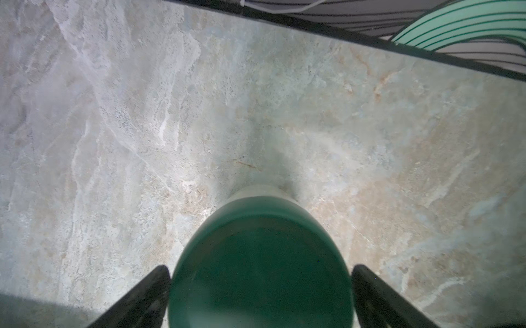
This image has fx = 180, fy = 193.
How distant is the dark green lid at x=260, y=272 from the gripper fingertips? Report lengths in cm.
Around 1.9 cm

